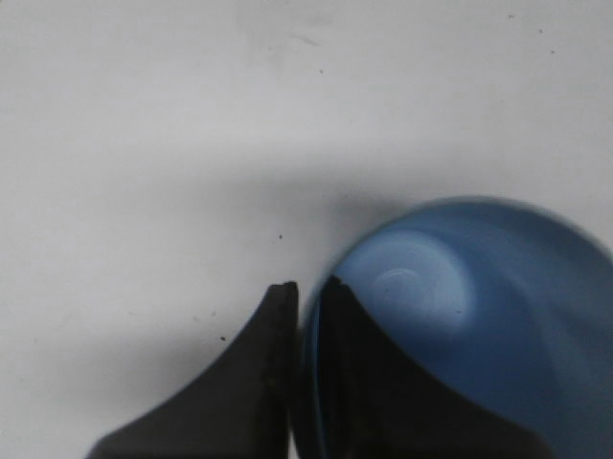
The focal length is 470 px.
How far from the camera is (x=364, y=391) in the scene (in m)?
0.071

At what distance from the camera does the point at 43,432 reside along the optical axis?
0.168 meters

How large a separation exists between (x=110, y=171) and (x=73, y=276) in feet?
0.130

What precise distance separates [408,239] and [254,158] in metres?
0.064

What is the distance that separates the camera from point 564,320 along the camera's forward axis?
0.149 m

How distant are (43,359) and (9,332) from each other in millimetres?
15

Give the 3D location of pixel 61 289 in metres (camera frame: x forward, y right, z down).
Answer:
(0.168, -0.087, 0.029)

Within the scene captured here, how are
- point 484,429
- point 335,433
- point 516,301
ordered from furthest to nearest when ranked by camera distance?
1. point 516,301
2. point 335,433
3. point 484,429

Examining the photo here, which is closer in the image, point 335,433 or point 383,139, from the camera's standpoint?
point 335,433

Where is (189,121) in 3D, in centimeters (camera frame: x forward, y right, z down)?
(17.1, -4.3, -3.1)

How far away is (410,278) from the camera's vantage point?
174 millimetres

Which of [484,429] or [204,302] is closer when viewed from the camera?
[484,429]

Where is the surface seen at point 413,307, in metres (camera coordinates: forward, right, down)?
(0.174, 0.039, 0.037)

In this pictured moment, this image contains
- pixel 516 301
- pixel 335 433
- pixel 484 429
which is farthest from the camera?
pixel 516 301

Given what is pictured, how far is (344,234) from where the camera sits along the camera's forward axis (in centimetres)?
17.4

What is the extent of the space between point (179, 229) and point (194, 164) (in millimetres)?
24

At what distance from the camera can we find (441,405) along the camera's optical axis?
68 millimetres

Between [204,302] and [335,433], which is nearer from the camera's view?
[335,433]

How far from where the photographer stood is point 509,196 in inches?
6.98

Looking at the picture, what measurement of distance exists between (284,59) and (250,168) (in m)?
0.042

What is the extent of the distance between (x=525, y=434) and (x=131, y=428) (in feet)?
0.165

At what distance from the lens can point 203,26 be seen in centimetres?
17.2

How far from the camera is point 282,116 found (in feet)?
0.568
